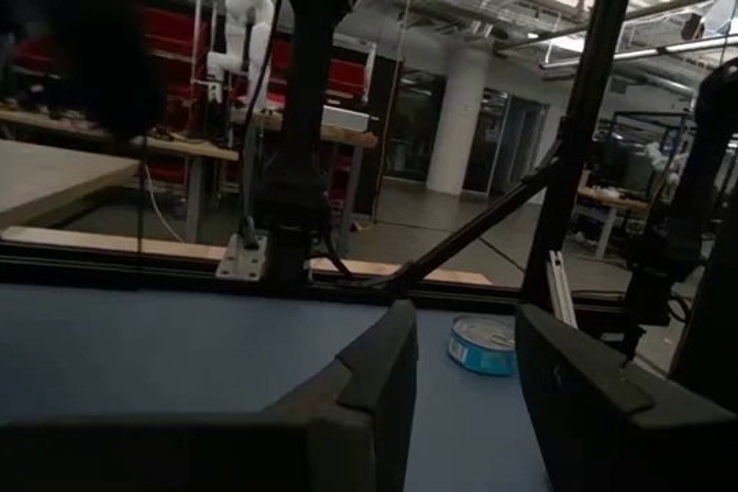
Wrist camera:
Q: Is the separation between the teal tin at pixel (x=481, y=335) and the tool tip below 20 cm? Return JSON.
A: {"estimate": false}
